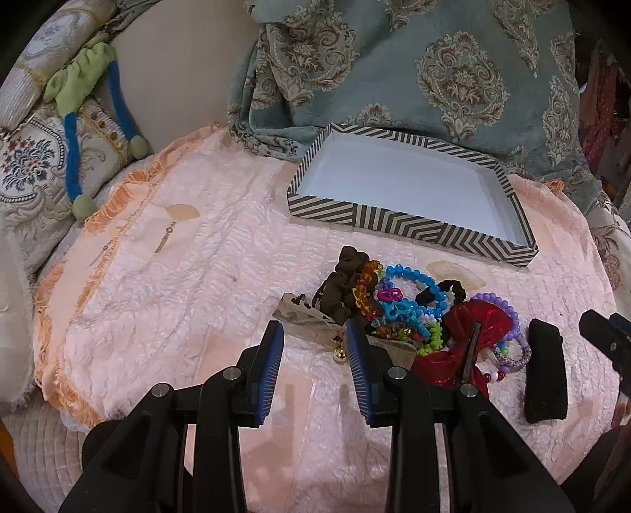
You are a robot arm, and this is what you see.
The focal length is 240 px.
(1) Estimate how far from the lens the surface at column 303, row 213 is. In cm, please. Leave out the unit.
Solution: 28.8
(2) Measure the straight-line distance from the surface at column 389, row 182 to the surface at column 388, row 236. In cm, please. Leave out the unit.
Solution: 11.2
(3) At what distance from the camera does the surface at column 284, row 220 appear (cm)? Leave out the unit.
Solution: 29.1
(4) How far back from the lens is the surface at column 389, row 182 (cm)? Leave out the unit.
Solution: 33.5
